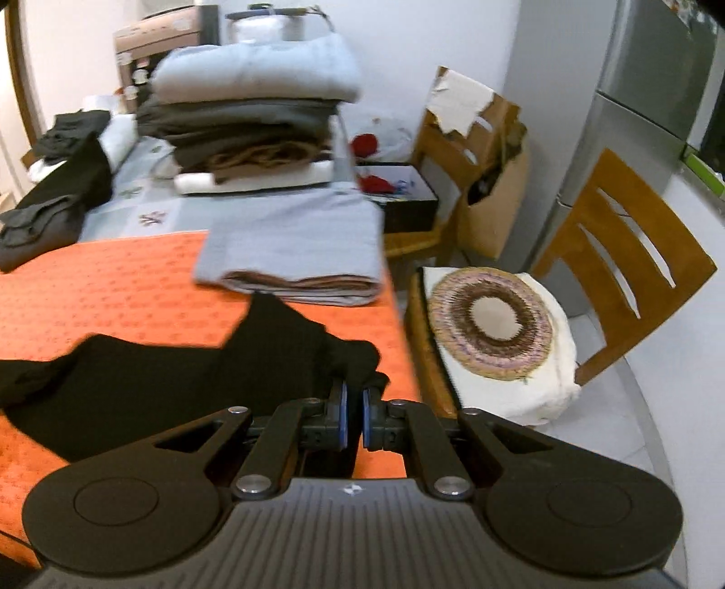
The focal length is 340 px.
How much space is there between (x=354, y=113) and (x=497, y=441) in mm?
1241

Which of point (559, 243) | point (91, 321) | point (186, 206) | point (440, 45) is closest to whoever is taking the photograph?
point (91, 321)

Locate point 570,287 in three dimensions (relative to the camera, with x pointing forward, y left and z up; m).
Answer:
(1.139, -0.855, 0.065)

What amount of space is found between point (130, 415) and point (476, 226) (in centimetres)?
83.4

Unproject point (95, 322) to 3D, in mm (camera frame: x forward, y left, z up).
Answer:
(343, 338, -24)

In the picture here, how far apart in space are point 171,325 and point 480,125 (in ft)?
3.102

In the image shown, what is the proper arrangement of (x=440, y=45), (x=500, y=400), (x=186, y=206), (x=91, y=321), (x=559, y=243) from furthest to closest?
1. (x=440, y=45)
2. (x=559, y=243)
3. (x=500, y=400)
4. (x=186, y=206)
5. (x=91, y=321)

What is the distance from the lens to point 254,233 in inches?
15.21

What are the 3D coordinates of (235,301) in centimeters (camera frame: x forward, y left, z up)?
(37.7, 14.0, 0.3)

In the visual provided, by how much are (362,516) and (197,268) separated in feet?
1.262

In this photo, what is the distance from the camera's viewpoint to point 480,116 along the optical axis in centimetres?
83.7

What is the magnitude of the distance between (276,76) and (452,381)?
66.4cm

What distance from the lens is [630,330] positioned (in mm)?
548

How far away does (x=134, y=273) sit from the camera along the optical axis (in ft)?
1.312

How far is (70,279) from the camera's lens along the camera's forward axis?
38.6cm

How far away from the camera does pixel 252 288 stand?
14.36 inches

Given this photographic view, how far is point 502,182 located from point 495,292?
29.8 cm

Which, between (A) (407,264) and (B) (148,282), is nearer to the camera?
(B) (148,282)

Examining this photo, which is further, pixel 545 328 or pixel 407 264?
pixel 407 264

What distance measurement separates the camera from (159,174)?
22.99 inches

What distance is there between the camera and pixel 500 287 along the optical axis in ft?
2.865

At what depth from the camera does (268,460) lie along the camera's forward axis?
63 millimetres

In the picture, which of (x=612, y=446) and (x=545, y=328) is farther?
(x=612, y=446)
